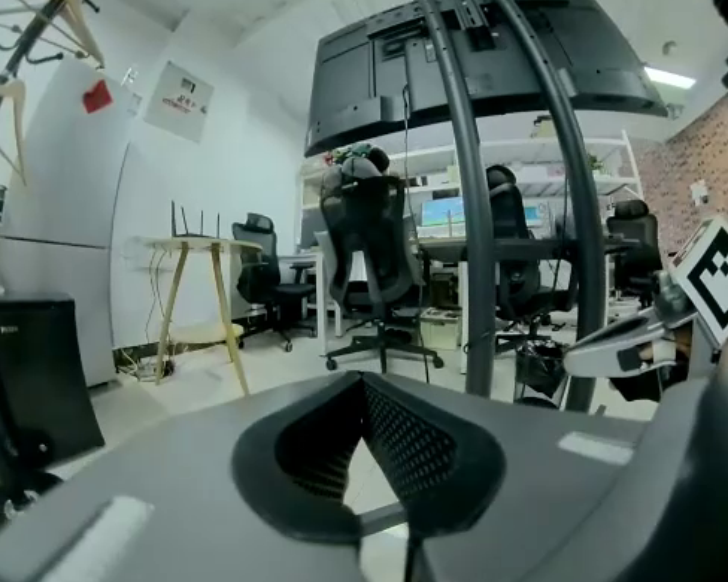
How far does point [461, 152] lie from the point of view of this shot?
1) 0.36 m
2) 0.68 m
1
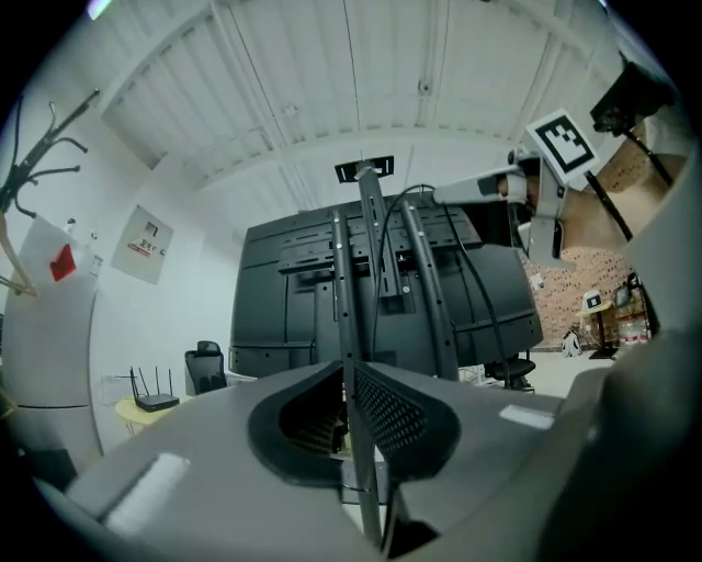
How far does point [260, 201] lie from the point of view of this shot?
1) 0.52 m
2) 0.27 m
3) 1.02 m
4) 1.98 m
4
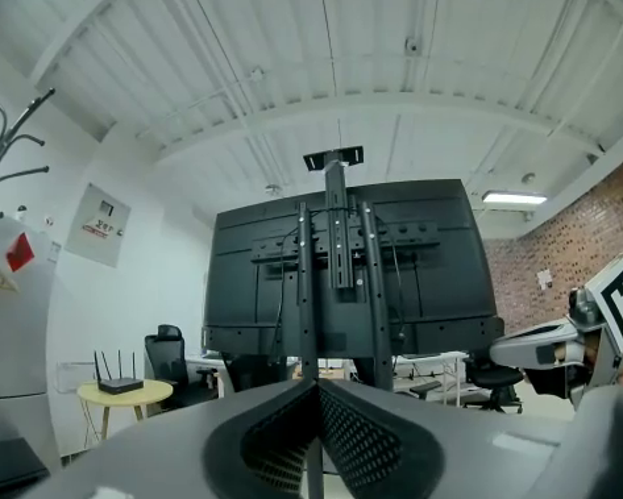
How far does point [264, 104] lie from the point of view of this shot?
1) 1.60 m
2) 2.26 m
1
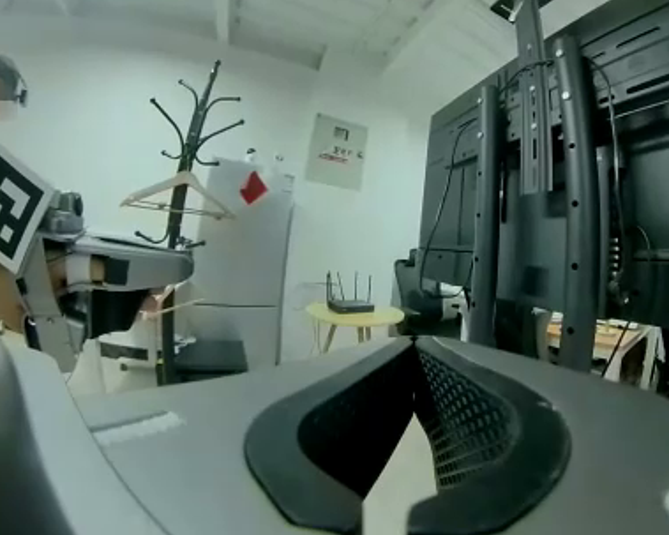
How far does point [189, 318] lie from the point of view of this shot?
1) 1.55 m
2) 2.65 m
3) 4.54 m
1
